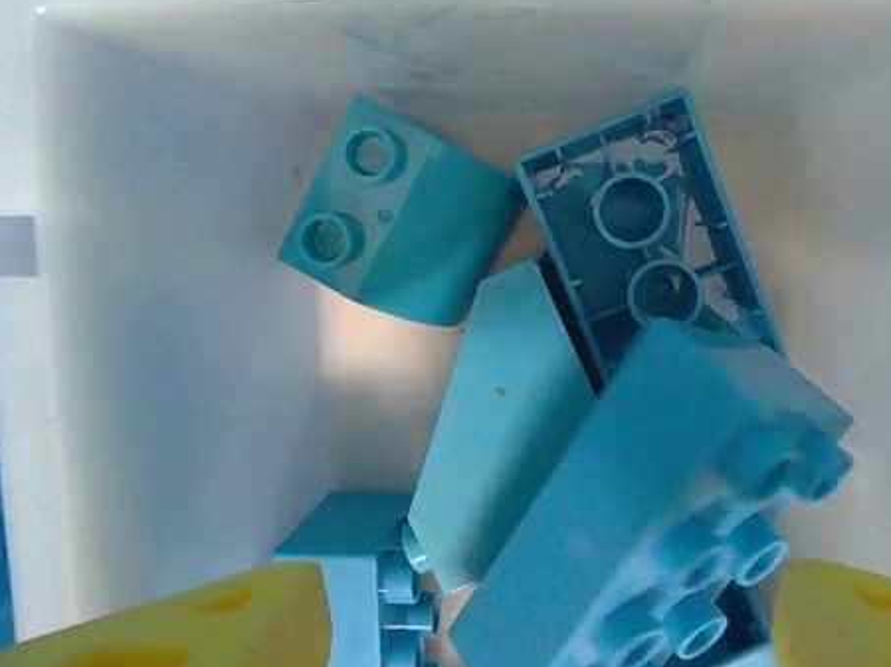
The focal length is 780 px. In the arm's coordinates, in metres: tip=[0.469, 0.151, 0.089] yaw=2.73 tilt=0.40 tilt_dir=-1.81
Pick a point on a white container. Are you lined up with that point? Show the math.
White container: at (886, 56)
Going straight down, the gripper lands at: (558, 550)
Error right in the picture ~ 0.042 m
Error up in the picture ~ 0.065 m
Picture right, in the arm's axes = (cos(yaw), sin(yaw)) = (cos(2.73), sin(2.73)) = (-0.916, 0.400)
Picture up, in the arm's axes = (-sin(yaw), cos(yaw)) = (-0.400, -0.916)
Move = error right * picture right + error up * picture up = 0.042 * (-0.916, 0.400) + 0.065 * (-0.400, -0.916) = (-0.064, -0.043) m
New position = tip + move = (0.469, 0.151) + (-0.064, -0.043) = (0.405, 0.108) m
Distance to move = sqrt((-0.064)**2 + (-0.043)**2) = 0.077 m
Lined up (within 0.02 m)? 0.077 >= 0.02, so no
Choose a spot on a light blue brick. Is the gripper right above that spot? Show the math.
Light blue brick: at (521, 394)
Going straight down, the gripper lands at: (558, 550)
Error right in the picture ~ -0.007 m
Error up in the picture ~ 0.019 m
Picture right, in the arm's axes = (cos(yaw), sin(yaw)) = (cos(2.73), sin(2.73)) = (-0.916, 0.400)
Picture up, in the arm's axes = (-sin(yaw), cos(yaw)) = (-0.400, -0.916)
Move = error right * picture right + error up * picture up = -0.007 * (-0.916, 0.400) + 0.019 * (-0.400, -0.916) = (-0.001, -0.020) m
New position = tip + move = (0.469, 0.151) + (-0.001, -0.020) = (0.468, 0.131) m
Distance to move = sqrt((-0.001)**2 + (-0.020)**2) = 0.02002 m
Lined up (within 0.02 m)? 0.02002 >= 0.02, so no
